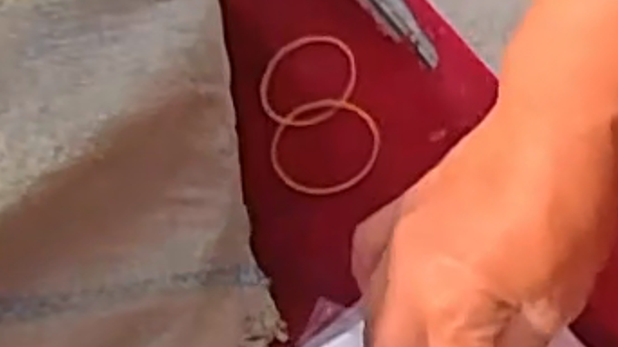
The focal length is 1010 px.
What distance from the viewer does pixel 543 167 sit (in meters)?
0.33

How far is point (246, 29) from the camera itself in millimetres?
505

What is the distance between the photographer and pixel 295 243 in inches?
18.18

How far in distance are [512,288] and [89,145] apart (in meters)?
0.15

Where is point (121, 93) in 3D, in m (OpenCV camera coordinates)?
(-0.065, -0.028, 0.359)

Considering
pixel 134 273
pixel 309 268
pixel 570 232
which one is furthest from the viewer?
pixel 309 268

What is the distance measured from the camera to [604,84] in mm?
326

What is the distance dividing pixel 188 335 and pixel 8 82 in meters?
0.11

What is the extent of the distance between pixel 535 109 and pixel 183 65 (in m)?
0.13

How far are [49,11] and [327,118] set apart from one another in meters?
0.17

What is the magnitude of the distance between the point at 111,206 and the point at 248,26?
16.8 centimetres

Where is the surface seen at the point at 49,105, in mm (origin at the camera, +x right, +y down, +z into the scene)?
(-86, -23, 342)

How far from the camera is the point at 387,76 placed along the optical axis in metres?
0.50

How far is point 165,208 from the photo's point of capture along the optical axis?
0.39 meters

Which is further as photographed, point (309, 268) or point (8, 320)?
point (309, 268)

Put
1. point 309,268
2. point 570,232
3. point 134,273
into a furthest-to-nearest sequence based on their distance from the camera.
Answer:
point 309,268 > point 134,273 > point 570,232

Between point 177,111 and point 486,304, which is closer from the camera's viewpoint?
point 486,304

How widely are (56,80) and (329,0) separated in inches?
7.90

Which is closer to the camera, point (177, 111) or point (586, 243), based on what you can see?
point (586, 243)

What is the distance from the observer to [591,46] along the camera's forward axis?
0.33 metres

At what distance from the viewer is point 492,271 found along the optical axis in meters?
0.34

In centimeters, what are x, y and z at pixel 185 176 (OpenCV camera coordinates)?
(-4.7, 0.1, 39.3)

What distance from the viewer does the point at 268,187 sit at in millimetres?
472
